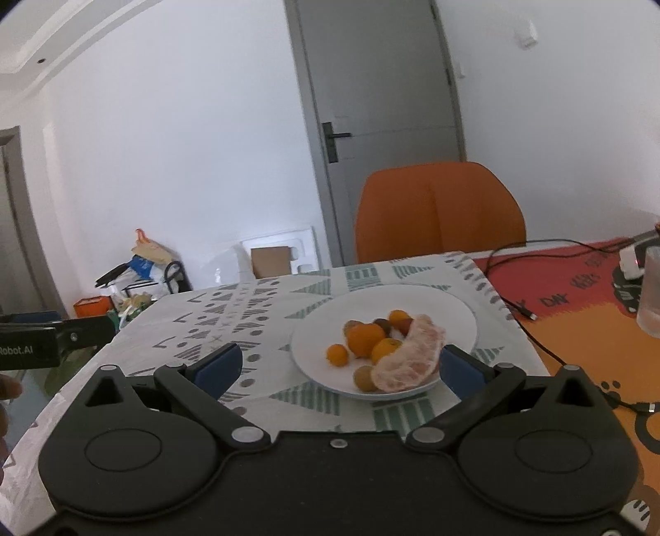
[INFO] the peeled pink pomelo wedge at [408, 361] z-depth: 0.273 meters
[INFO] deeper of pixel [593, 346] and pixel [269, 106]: pixel [269, 106]
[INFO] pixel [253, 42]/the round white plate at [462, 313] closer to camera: the round white plate at [462, 313]
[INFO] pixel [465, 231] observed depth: 0.797 meters
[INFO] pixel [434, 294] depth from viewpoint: 0.378 meters
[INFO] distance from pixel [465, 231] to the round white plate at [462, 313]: 0.537 meters
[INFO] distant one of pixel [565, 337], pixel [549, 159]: pixel [549, 159]
